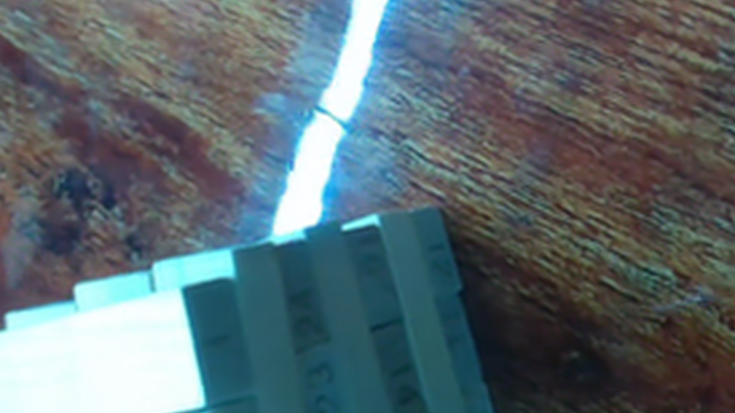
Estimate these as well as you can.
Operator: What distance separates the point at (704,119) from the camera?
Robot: 29.0 cm
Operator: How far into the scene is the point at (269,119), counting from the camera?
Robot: 37.4 cm
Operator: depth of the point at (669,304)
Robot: 30.1 cm
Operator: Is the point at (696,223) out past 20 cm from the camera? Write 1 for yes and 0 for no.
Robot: 1
